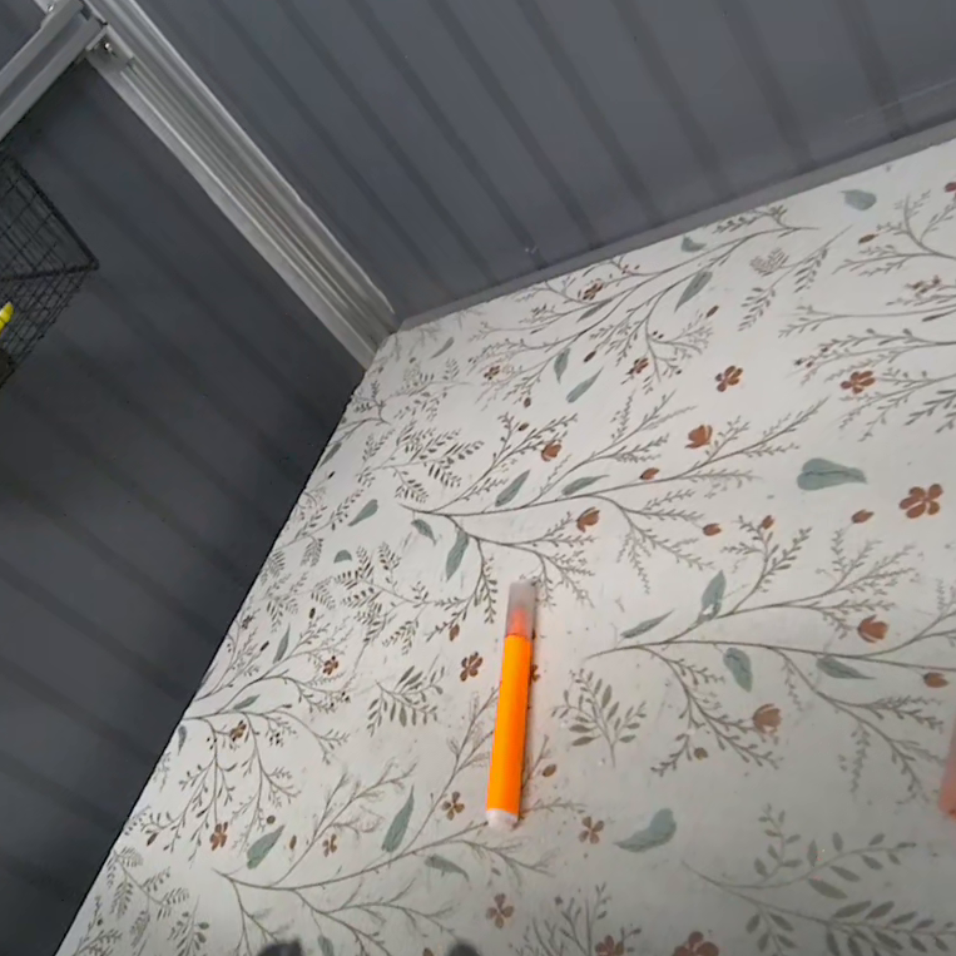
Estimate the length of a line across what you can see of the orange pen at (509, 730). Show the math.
Actual span: about 13.0 cm
Edge pixels: (502, 824), (521, 581)
Span in the image = sqrt((521 - 502)^2 + (824 - 581)^2) = 244 px
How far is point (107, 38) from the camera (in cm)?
71.3
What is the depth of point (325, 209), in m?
0.816
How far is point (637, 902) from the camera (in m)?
0.341
